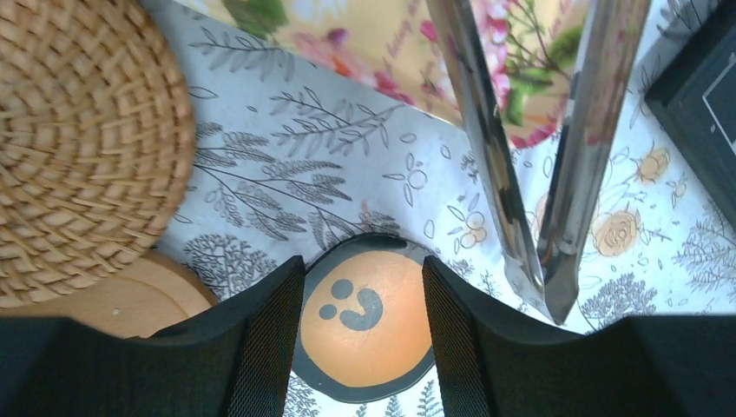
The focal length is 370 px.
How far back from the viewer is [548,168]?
171 millimetres

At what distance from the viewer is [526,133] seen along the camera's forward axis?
0.145 metres

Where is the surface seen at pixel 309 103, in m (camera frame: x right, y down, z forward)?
(-0.021, -0.038, 0.131)

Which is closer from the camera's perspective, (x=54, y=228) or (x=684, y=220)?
(x=54, y=228)

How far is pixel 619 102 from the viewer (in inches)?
4.74

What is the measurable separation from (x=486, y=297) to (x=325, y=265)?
7.3cm

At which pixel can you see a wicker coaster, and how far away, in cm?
(78, 148), 10.7 cm

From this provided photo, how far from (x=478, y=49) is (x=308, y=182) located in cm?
7.4

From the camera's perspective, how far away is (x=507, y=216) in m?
0.129

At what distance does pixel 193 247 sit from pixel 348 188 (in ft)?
0.202

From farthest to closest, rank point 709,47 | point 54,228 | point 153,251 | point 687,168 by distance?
1. point 687,168
2. point 709,47
3. point 153,251
4. point 54,228

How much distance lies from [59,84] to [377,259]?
0.119 metres

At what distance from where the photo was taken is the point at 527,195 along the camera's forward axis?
17.3 cm

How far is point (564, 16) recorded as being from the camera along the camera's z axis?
143mm

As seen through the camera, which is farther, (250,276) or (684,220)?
(684,220)

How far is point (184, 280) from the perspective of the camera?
0.440 feet

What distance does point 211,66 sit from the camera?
11.9 centimetres

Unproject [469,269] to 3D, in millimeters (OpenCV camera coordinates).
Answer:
(48, 27, 179)
